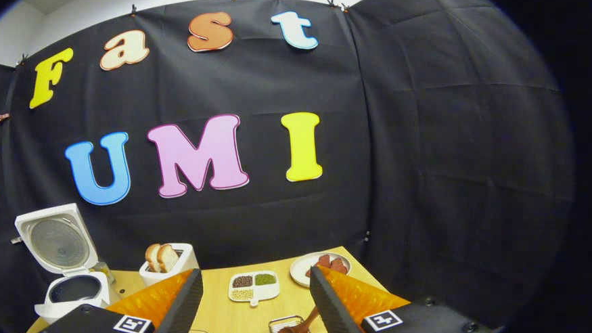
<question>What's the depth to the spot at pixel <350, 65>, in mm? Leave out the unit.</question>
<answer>948</answer>
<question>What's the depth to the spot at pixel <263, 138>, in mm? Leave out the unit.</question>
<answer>821</answer>
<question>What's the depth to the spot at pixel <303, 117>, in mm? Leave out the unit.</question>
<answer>868</answer>
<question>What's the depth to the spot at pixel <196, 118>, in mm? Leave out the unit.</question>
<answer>736</answer>
